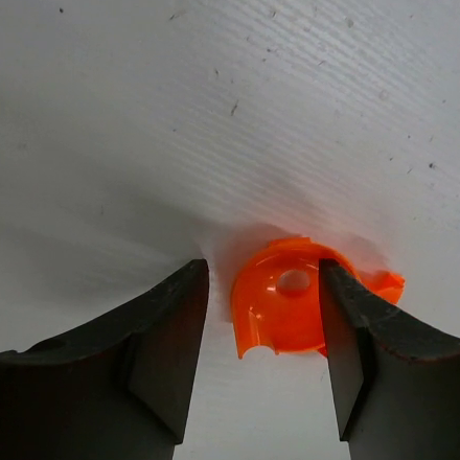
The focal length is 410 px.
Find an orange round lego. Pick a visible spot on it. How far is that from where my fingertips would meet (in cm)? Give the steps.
Where the fingertips would meet: at (259, 267), depth ≈ 14.9 cm
Orange round lego: at (283, 312), depth ≈ 16.5 cm
Ahead = object depth - fingertip depth = 16.5 - 14.9 = 1.6 cm
Right of the fingertips ≈ 0.9 cm
Down from the fingertips ≈ 2.0 cm
Straight-line distance = √(ahead² + right² + down²) = √(1.6² + 0.9² + 2.0²) = 2.7 cm
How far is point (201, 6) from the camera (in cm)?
11.8
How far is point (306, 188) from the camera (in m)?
0.152
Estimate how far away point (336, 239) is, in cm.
16.5
